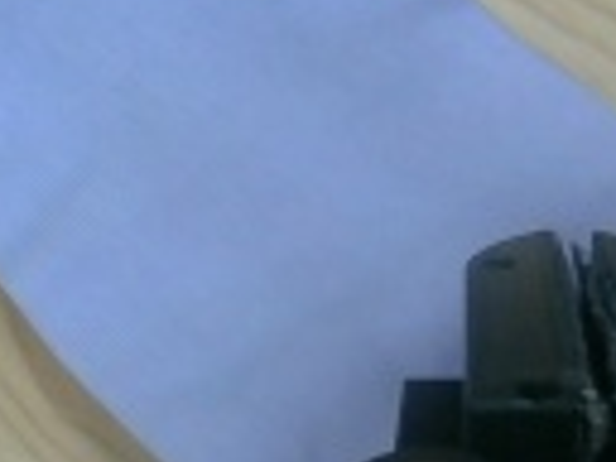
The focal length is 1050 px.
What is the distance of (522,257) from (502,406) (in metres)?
0.028

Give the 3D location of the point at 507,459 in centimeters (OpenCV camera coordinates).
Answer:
(1.5, 1.7, 7.5)

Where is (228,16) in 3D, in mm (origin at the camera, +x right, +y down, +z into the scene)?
(-12, -33, 167)

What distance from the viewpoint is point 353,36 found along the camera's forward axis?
0.162m

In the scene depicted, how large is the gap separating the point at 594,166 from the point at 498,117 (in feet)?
0.054

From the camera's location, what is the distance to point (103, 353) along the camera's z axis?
0.478 feet

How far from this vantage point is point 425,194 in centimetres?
15.0

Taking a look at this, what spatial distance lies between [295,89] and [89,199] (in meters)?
0.034

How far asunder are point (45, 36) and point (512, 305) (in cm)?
10.4

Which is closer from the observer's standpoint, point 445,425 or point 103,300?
point 445,425

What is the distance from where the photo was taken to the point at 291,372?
138 mm

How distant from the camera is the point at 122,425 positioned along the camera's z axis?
0.472 feet

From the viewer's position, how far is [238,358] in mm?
143

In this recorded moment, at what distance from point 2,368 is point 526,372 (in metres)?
0.092

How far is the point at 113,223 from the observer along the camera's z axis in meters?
0.154

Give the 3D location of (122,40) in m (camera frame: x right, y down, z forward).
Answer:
(-0.027, -0.029, 0.167)

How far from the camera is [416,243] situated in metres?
0.145

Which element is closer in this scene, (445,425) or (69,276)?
(445,425)

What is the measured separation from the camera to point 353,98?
0.158 metres
